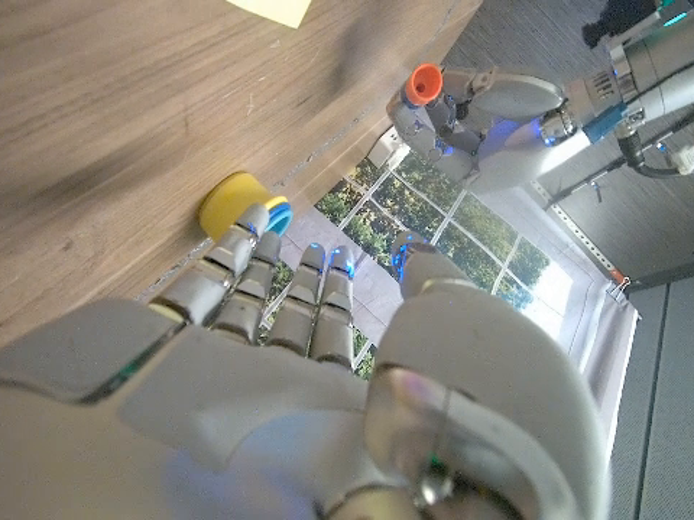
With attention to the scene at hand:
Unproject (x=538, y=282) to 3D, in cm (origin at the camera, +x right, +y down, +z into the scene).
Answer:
(51.9, 5.8, 90.4)

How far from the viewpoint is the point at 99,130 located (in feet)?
0.493

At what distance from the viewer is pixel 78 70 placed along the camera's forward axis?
125 mm

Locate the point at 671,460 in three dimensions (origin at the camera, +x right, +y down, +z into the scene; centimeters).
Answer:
(122.9, 70.6, 126.2)

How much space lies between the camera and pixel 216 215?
0.936 ft

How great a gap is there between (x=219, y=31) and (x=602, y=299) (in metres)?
1.149

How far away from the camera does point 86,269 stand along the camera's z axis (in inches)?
8.46

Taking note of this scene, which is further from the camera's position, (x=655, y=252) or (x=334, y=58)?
(x=655, y=252)

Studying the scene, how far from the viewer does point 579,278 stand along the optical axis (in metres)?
0.965

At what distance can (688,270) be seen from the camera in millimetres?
1792

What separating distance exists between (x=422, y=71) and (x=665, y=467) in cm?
174.2

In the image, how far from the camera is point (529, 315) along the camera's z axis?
33.53 inches

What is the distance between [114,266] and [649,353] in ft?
7.162

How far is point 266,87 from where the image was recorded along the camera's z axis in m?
0.244

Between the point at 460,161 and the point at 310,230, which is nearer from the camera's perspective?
the point at 460,161

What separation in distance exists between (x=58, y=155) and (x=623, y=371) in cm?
118.8

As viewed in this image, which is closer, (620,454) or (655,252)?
(620,454)
